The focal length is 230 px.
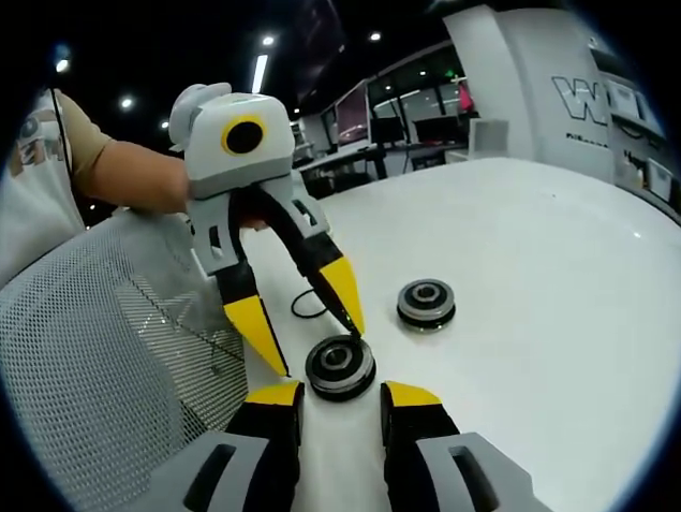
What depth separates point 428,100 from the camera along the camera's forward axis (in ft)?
9.240

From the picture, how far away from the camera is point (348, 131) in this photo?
0.795 metres

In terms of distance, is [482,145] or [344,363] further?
[482,145]

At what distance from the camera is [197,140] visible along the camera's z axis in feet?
0.335

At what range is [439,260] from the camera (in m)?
0.221

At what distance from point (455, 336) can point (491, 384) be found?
0.046m

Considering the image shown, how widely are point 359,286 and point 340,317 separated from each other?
81 mm

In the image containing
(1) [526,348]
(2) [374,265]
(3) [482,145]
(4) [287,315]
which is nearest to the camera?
(1) [526,348]

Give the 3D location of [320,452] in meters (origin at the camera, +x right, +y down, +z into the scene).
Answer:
(-0.011, 0.104, 0.087)

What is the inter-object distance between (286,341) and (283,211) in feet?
0.339

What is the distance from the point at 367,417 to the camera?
10.2 centimetres

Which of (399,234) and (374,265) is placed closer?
(374,265)

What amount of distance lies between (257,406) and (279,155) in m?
0.149

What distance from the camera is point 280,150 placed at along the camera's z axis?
14.0 centimetres

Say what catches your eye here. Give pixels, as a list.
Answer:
- white mesh chair (116,321)

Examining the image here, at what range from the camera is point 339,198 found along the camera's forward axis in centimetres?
58.4

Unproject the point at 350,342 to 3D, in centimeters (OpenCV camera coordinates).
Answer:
(0.6, 5.4, 13.4)

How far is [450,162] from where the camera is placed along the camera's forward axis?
1814 millimetres
